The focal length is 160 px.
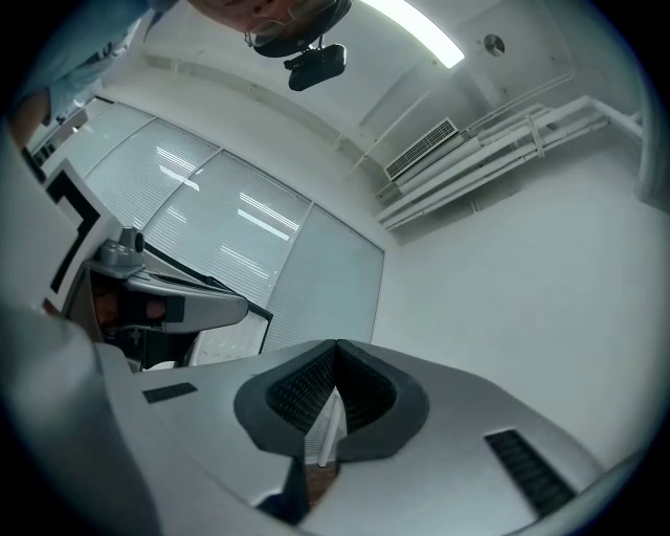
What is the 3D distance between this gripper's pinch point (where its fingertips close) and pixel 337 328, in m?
1.351

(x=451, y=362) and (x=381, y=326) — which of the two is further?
(x=381, y=326)

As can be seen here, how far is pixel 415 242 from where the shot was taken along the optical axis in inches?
76.33

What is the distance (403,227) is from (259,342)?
2335mm

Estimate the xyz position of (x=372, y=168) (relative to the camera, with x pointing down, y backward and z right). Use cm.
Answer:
(-142.7, -215.3, 51.8)

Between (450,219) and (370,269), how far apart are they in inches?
45.51

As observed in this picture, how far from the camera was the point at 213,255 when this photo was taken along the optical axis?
964mm

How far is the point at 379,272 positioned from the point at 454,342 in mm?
1071

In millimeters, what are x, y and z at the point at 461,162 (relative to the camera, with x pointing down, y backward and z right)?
(-931, -1103, 1154)

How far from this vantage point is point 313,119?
5.704 ft

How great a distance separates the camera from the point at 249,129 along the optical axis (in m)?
1.341

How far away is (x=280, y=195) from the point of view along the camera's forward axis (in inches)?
54.65

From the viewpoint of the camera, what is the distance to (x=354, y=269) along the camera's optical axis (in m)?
1.633

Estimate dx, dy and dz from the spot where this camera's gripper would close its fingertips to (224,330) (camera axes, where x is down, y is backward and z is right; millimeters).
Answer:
(194, -364, -403)

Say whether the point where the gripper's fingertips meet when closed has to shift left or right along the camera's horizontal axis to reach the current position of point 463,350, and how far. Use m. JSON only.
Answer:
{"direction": "right", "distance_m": 0.975}

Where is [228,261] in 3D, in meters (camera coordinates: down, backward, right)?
(-0.006, -1.021, -0.802)

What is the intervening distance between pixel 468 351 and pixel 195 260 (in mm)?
2116

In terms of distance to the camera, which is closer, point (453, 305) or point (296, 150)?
point (453, 305)

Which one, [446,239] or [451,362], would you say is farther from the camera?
[446,239]

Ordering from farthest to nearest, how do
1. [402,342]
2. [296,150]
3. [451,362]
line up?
1. [296,150]
2. [402,342]
3. [451,362]

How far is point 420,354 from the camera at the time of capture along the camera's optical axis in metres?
1.195

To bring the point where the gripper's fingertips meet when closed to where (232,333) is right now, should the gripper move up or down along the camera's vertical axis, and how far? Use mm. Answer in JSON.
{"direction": "down", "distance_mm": 221}

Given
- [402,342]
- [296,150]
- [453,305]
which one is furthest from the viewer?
[296,150]

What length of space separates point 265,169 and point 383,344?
2.152m

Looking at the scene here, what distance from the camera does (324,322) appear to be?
1.293 metres

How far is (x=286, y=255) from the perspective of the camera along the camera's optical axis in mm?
1276

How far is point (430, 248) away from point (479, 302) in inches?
32.84
